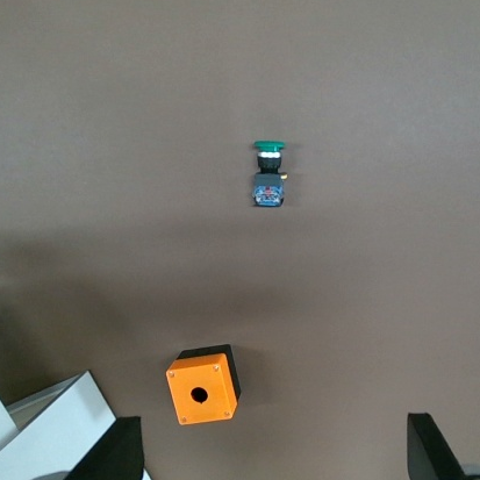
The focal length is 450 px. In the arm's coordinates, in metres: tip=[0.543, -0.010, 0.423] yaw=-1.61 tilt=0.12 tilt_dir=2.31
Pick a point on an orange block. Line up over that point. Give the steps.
Orange block: at (201, 386)
Going straight down, the gripper lands at: (320, 239)
Gap right in the picture ~ -0.150 m
Gap up in the picture ~ -0.179 m
Picture right, in the arm's axes = (cos(yaw), sin(yaw)) = (cos(-1.61), sin(-1.61)) = (-0.039, -0.999)
Picture up, in the arm's axes = (-sin(yaw), cos(yaw)) = (0.999, -0.039)
Move = gap right * picture right + gap up * picture up = -0.150 * (-0.039, -0.999) + (-0.179) * (0.999, -0.039) = (-0.173, 0.157) m
Goal = tip + move = (0.543, -0.010) + (-0.173, 0.157) = (0.370, 0.147) m
Length of the move = sqrt((-0.173)**2 + 0.157**2) = 0.234 m
Lined up already (within 0.02 m)? 0.234 >= 0.02, so no
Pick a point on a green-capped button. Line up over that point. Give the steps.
Green-capped button: at (267, 172)
Going straight down, the gripper lands at: (320, 239)
Gap right in the picture ~ -0.063 m
Gap up in the picture ~ 0.086 m
Picture right, in the arm's axes = (cos(yaw), sin(yaw)) = (cos(-1.61), sin(-1.61)) = (-0.039, -0.999)
Picture up, in the arm's axes = (-sin(yaw), cos(yaw)) = (0.999, -0.039)
Move = gap right * picture right + gap up * picture up = -0.063 * (-0.039, -0.999) + 0.086 * (0.999, -0.039) = (0.088, 0.060) m
Goal = tip + move = (0.543, -0.010) + (0.088, 0.060) = (0.631, 0.050) m
Length of the move = sqrt(0.088**2 + 0.060**2) = 0.107 m
Lined up already (within 0.02 m)? 0.107 >= 0.02, so no
